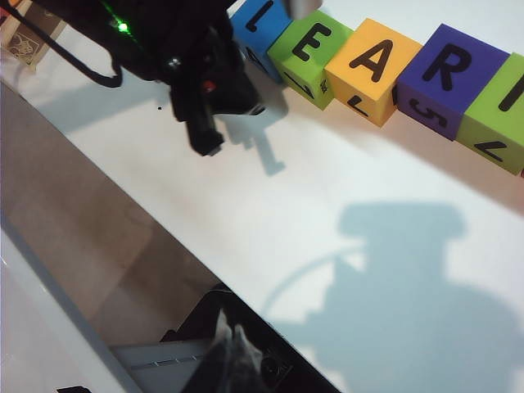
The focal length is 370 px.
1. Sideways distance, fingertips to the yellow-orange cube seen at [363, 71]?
right by 0.075 meters
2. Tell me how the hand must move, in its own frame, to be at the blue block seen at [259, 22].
left by 0.003 meters, up by 0.041 meters, forward by 0.281 meters
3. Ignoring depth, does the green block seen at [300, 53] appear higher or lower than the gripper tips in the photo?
higher
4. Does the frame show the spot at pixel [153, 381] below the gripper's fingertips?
yes
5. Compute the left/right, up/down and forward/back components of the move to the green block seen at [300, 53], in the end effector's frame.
right by 0.031 meters, up by 0.023 meters, forward by 0.247 meters
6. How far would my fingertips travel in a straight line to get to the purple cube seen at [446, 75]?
0.234 meters
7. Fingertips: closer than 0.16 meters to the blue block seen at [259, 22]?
no
